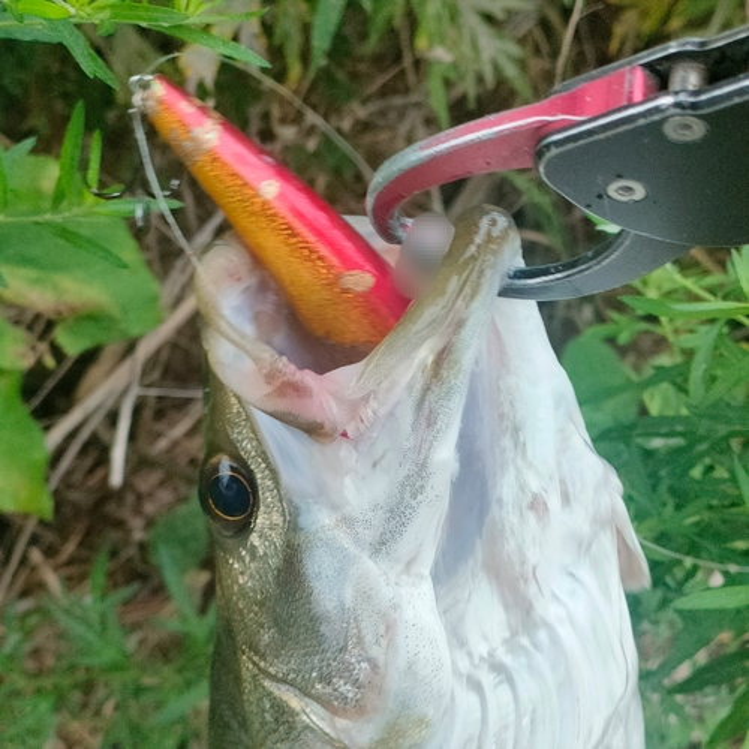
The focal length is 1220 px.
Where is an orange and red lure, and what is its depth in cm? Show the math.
Location: (280, 223)
Endpoints: (149, 83), (385, 334)
Apparent size = √((385 - 149)² + (334 - 83)²) = 345 px
True size ≈ 10.1 cm
Distance from the camera = focal length · true size / apparent size = 1220 · 10.1 / 345 = 35.7 cm
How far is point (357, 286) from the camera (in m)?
0.358
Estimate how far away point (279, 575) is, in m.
0.365
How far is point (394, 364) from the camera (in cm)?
33.3
